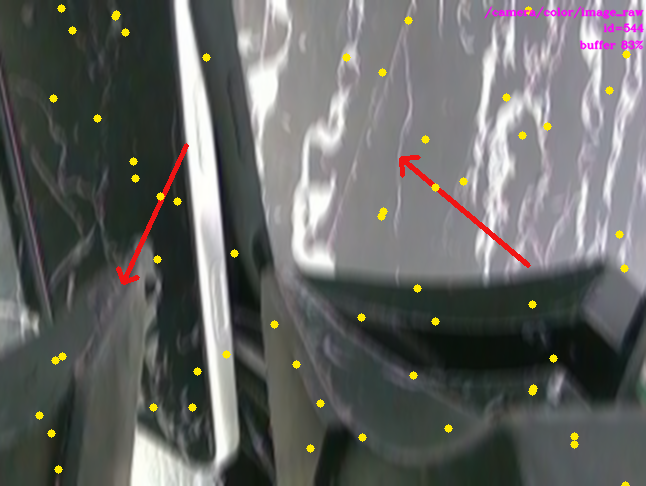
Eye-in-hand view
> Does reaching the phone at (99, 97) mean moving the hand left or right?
left
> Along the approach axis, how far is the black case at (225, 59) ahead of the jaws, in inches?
1.4
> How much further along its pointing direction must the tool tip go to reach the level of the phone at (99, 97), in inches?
1.7
